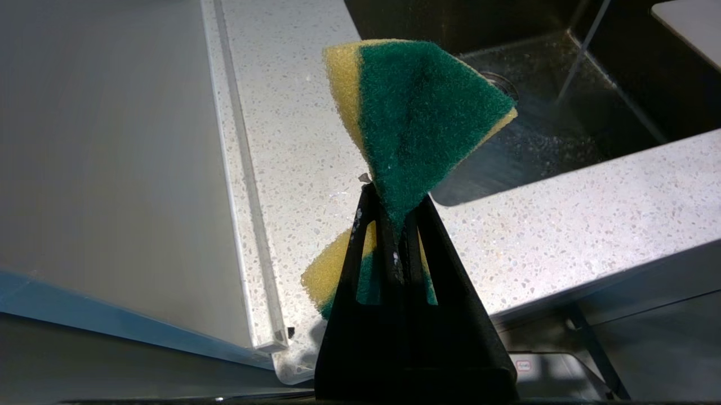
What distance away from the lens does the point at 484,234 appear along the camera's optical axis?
0.324 metres

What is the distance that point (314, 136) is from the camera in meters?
0.387

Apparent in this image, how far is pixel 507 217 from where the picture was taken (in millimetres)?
330

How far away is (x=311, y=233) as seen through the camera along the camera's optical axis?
34.3cm

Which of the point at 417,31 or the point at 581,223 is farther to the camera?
the point at 417,31

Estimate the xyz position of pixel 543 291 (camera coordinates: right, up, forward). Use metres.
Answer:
(0.151, -0.069, 0.301)

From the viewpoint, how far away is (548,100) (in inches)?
27.26

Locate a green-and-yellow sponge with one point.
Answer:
(416,112)

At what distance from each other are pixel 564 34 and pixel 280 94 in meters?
0.650

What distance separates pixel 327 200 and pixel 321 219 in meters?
0.020

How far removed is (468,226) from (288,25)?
1.132 feet

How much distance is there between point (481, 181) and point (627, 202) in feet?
0.890

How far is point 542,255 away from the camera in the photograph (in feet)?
1.030

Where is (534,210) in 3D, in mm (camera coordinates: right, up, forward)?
(157, -2, 332)

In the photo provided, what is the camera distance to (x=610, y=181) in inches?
13.45

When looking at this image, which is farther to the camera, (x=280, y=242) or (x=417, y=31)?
(x=417, y=31)

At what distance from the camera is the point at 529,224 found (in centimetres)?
32.7
